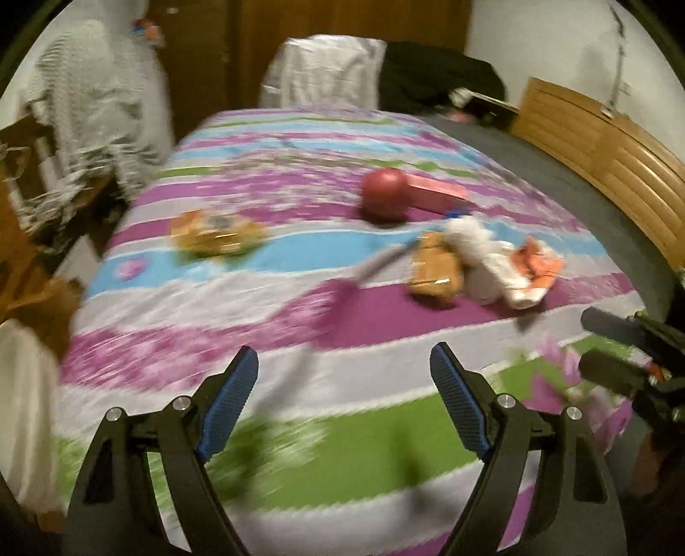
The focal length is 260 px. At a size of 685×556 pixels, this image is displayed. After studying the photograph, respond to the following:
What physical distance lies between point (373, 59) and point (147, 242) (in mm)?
1826

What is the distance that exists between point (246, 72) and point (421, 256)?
1988 mm

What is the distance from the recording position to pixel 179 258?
0.24 metres

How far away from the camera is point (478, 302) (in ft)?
0.77

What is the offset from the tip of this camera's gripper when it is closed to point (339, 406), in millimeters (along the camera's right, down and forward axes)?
(-3, 45, 25)

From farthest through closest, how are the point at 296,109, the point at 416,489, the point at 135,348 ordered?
the point at 296,109
the point at 135,348
the point at 416,489

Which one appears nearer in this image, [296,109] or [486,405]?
[486,405]

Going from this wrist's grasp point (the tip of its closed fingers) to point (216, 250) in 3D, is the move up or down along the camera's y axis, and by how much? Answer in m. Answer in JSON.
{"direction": "up", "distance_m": 0.068}

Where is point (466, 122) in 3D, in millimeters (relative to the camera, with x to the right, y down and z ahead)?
(728, -969, 1249)

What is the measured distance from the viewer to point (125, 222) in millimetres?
284

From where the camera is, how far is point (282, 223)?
0.30m

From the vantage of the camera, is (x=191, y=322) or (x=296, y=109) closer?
(x=191, y=322)

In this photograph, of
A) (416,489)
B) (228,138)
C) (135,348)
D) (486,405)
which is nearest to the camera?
(486,405)

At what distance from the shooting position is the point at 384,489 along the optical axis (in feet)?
0.39

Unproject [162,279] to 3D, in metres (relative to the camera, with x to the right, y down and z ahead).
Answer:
(-0.181, -0.004, 0.214)

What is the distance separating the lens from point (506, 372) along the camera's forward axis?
0.587ft

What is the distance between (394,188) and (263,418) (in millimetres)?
282

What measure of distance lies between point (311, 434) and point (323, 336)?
0.239 ft

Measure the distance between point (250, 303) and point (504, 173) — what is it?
28.70 inches

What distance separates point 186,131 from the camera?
1.81m

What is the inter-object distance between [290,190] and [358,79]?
53.21 inches

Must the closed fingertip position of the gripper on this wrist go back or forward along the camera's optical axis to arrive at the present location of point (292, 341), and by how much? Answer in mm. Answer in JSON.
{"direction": "forward", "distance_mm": 43}

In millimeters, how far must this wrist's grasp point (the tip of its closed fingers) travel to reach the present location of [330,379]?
50

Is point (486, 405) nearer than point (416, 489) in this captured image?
Yes

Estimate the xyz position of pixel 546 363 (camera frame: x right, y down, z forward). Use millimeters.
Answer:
(187, 75, 184)

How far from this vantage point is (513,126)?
131.7 cm

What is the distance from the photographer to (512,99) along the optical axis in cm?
130.3
